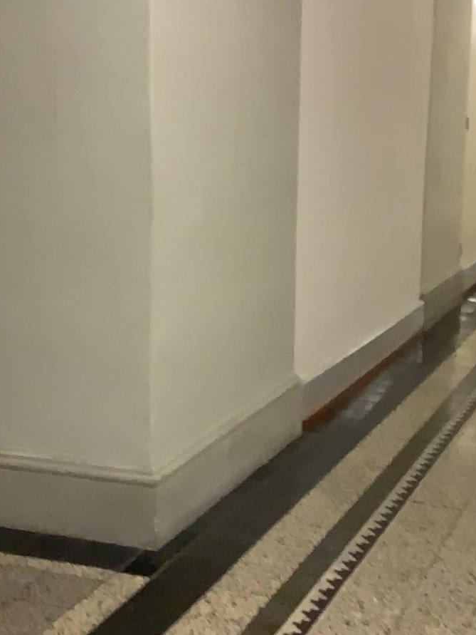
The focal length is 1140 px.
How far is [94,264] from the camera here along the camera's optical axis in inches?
150

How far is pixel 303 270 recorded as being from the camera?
4.92 metres

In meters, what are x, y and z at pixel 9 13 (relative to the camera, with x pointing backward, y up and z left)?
(-3.76, 0.98, 0.74)

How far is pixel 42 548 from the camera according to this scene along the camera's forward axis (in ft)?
12.8

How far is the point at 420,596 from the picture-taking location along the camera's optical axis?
358 centimetres

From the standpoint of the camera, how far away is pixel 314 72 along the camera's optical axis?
478cm

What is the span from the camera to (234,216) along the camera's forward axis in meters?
4.36

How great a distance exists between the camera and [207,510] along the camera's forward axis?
426 cm

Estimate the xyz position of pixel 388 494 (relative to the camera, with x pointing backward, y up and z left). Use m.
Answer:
(-4.48, -0.70, -0.59)

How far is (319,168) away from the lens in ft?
16.2

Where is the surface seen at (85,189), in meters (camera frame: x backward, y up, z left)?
(-3.78, 0.42, 0.50)

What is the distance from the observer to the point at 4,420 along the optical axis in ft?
13.3
